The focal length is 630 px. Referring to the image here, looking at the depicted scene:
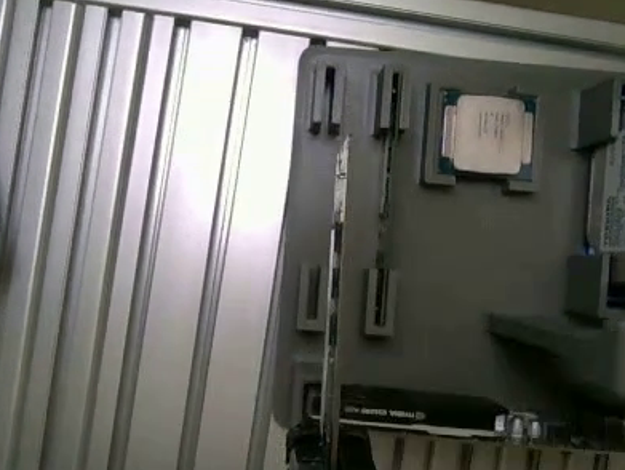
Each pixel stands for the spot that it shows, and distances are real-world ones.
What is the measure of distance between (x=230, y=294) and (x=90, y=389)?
9.6 centimetres

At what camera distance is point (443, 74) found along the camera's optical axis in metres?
0.362

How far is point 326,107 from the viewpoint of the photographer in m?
0.345

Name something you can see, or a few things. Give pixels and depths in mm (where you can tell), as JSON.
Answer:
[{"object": "ram", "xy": [333, 286]}, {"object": "tray", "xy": [454, 286], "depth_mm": 356}, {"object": "chip", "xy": [488, 138], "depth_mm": 349}]

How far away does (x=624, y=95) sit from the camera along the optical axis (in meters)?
0.340

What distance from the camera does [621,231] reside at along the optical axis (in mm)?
322

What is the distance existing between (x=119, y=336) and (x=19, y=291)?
2.42 inches

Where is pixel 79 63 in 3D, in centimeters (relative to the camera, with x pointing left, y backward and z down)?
(13.3, -35.5, -9.8)

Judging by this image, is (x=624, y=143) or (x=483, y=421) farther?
(x=624, y=143)

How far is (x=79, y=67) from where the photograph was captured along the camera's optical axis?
354 millimetres

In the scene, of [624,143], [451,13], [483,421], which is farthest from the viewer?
[451,13]

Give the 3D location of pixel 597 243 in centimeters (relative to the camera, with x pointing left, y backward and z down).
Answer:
(-15.1, -34.4, 0.5)

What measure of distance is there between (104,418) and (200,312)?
3.17 inches

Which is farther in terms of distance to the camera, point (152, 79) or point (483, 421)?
point (152, 79)

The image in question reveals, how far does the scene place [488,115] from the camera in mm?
350

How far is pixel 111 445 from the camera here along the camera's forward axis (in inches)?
13.58

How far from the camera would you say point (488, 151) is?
13.72 inches

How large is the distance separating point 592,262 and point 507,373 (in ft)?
0.247
